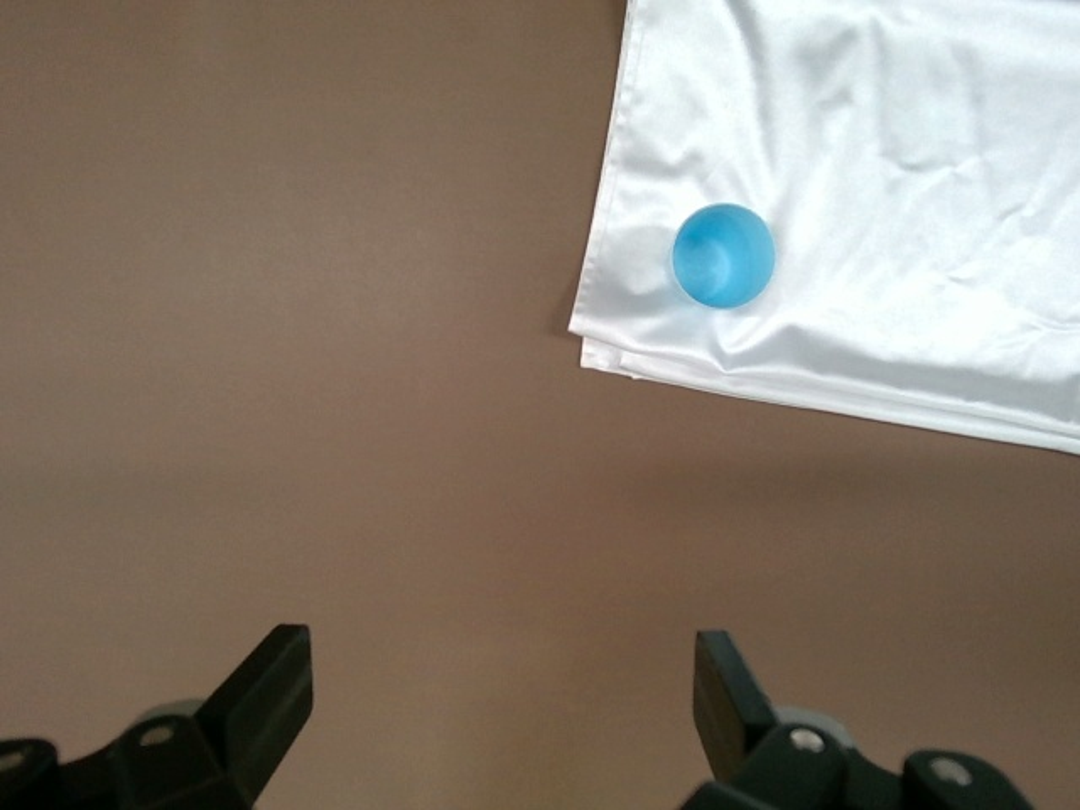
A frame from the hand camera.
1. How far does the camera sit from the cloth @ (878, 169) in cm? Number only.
53.3
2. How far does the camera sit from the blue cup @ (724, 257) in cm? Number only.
48.0
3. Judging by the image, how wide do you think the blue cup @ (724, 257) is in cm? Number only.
7.3
